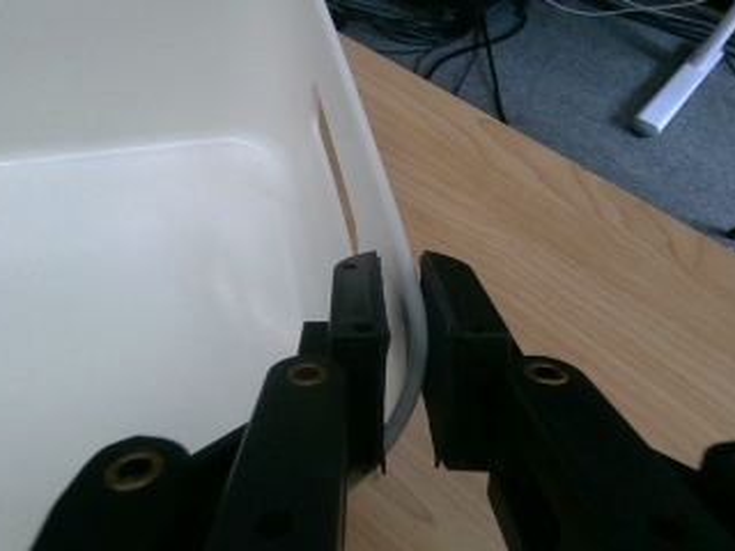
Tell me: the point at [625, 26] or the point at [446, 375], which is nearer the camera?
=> point at [446, 375]
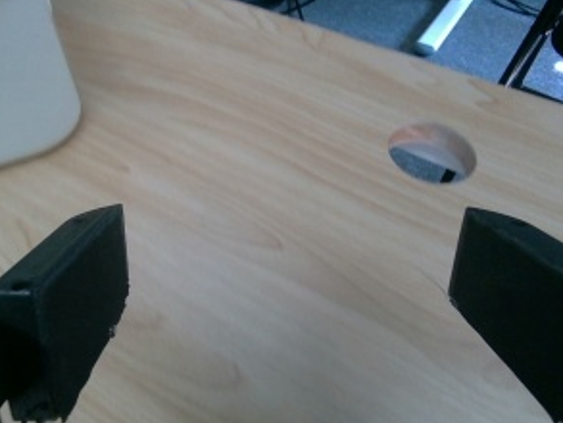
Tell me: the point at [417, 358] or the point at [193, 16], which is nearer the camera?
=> point at [417, 358]
